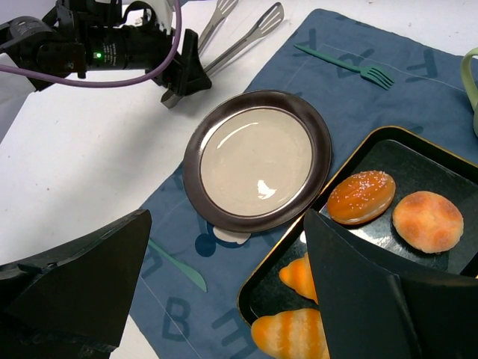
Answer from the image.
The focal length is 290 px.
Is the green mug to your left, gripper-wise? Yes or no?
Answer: No
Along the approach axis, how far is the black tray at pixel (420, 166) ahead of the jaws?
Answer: 16.9cm
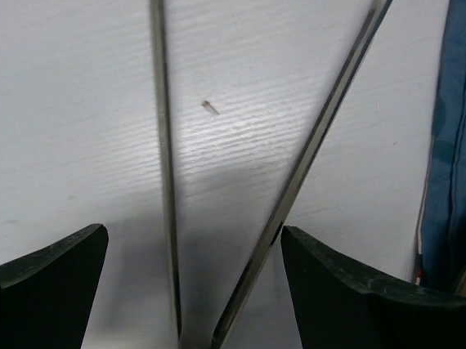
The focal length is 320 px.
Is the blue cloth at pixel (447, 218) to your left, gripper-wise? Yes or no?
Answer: No
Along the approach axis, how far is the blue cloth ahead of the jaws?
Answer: 1.4cm
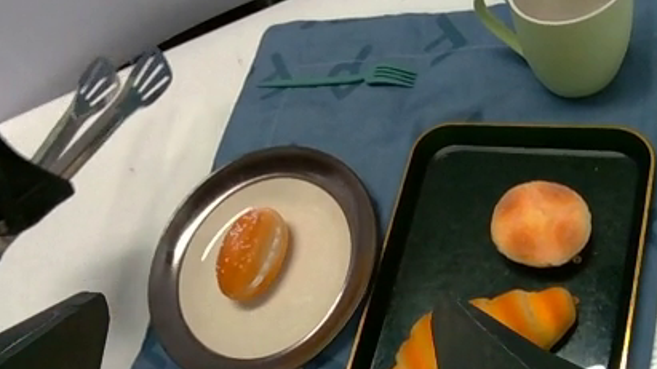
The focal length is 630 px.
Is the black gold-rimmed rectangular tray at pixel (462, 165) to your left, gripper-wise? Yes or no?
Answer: No
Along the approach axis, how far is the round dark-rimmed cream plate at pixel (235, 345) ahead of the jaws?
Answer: 18.4cm
